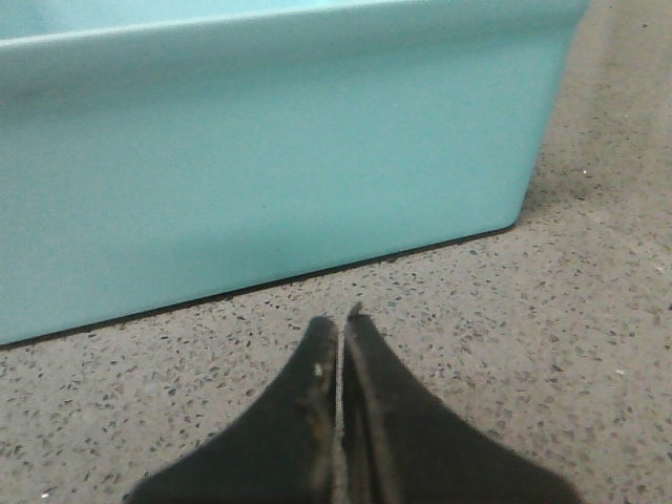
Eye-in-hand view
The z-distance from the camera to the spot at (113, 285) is 7 in.
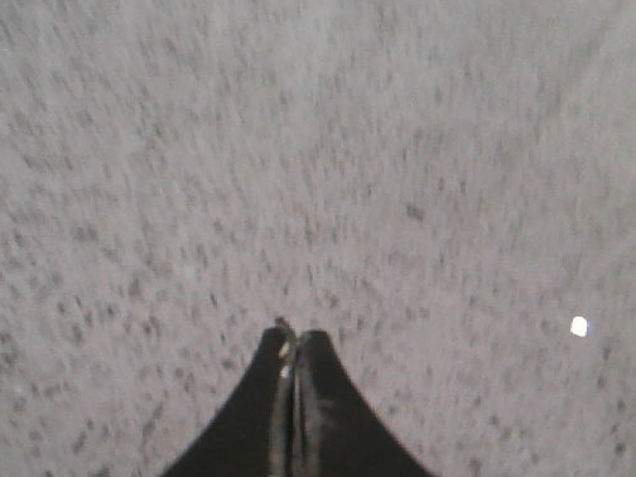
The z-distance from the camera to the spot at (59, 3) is 9 in.
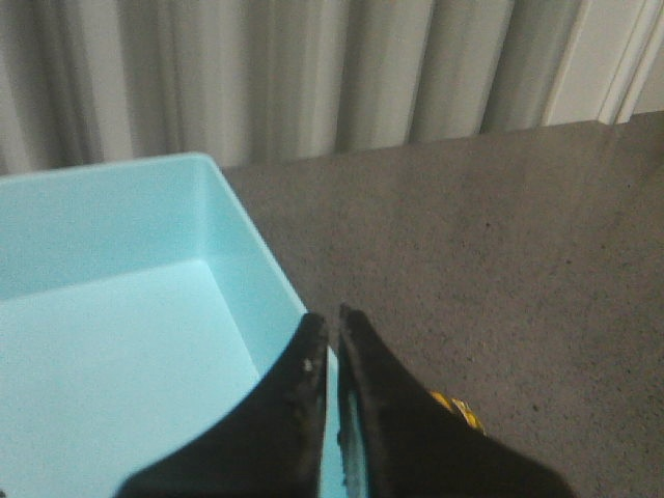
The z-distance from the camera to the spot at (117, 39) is 19 in.
